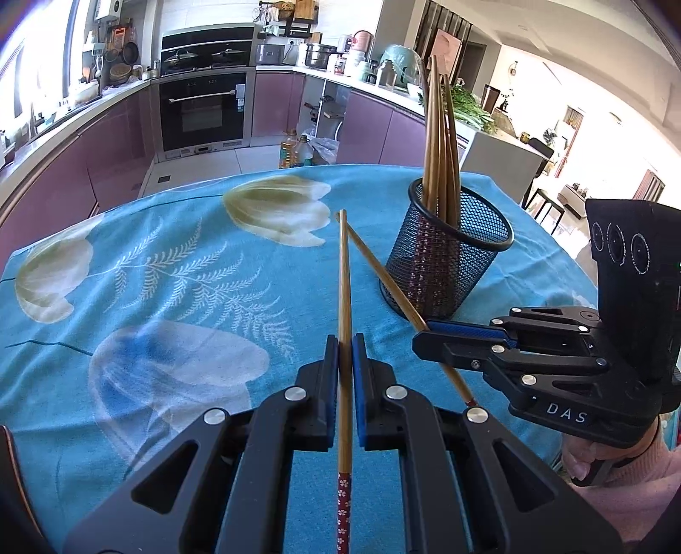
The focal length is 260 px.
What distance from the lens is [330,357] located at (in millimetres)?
101

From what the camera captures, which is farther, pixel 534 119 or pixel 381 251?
pixel 534 119

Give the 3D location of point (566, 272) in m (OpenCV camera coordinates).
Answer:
(0.390, -0.005, 0.336)

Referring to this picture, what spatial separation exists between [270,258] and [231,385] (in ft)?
0.40

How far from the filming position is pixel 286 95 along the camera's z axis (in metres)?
1.87

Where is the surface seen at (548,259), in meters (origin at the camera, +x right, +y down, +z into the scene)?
(0.350, -0.027, 0.345)

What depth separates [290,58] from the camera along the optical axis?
6.174 ft

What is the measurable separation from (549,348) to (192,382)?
234 millimetres

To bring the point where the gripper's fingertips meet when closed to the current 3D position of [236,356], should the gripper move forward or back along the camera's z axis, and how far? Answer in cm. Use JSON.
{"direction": "forward", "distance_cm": 3.6}

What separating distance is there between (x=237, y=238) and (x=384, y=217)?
173 millimetres

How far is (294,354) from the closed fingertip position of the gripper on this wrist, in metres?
0.06

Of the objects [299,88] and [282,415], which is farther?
[299,88]

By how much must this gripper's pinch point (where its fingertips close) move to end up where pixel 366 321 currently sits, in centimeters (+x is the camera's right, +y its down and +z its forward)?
(1.9, 0.2, 7.9)

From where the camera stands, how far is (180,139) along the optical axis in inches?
67.61

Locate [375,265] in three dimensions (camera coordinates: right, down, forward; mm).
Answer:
(20, -6, 164)

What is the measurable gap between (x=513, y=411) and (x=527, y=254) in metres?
0.34

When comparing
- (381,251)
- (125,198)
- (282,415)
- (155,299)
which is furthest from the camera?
(125,198)

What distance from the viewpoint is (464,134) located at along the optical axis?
66.2 cm

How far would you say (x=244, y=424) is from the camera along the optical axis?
0.07 m

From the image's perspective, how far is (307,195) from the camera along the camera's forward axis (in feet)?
1.01

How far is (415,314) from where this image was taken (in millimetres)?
148

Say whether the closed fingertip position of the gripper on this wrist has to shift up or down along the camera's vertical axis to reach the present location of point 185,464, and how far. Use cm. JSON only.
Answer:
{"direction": "down", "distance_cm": 1.7}

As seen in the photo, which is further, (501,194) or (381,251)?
(501,194)

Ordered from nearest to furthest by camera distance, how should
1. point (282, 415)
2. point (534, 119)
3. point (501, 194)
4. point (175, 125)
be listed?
point (282, 415) → point (501, 194) → point (175, 125) → point (534, 119)

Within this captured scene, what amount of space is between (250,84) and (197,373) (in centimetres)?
232.6

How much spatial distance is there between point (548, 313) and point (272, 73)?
239.9 centimetres

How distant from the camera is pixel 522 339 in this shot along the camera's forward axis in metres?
0.13
